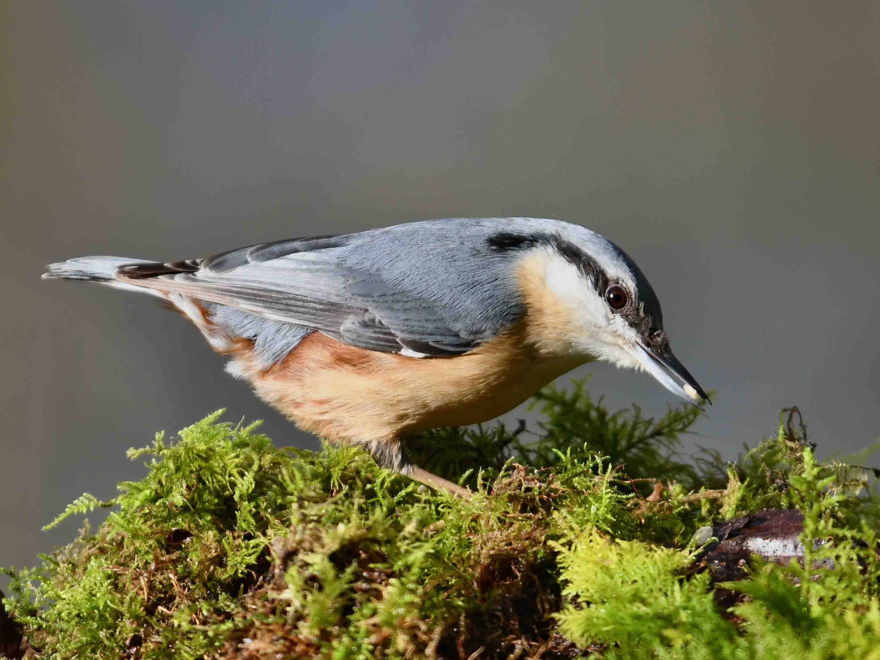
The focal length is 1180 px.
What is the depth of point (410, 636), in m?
0.158
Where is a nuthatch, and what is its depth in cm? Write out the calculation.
Location: (411, 320)
Edges: (44, 276), (661, 325)
Size in the image = √((661 - 44)² + (325 - 276)²) = 619 px
Physical size ≈ 12.2 cm
Distance from the camera = focal length × physical size / size in the image = 1180 × 12.2 / 619 = 23.3 cm
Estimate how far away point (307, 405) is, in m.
0.237
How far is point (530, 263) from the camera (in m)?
0.234
